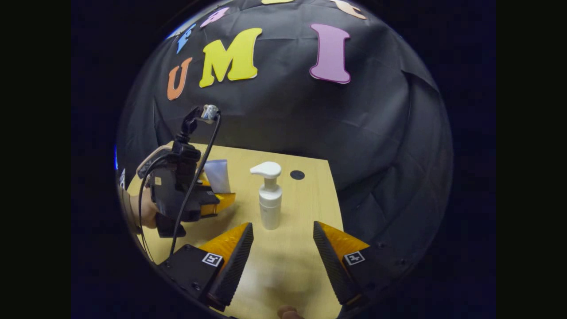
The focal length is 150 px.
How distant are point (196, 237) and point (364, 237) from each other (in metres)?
1.007

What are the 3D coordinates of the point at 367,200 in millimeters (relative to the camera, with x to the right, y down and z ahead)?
(592, 208, 850)

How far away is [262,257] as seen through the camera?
0.916 ft

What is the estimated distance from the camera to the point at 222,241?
0.336 feet

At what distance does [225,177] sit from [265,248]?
210 mm

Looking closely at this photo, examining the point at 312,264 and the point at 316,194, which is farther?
the point at 316,194

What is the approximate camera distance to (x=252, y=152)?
2.297 ft

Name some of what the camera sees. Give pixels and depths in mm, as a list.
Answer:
- pump bottle (269, 195): 261 mm

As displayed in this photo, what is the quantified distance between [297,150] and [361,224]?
0.755 m

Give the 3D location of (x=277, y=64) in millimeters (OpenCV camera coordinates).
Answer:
(-16, -519, 449)

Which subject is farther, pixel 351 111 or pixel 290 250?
pixel 351 111

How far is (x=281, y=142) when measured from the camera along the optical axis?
0.689m

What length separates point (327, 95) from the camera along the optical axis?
0.512 meters

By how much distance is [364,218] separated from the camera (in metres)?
0.847

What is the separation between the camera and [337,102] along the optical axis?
20.68 inches

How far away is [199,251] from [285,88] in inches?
25.47

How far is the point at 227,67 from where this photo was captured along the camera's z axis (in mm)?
470

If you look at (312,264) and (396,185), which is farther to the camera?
(396,185)
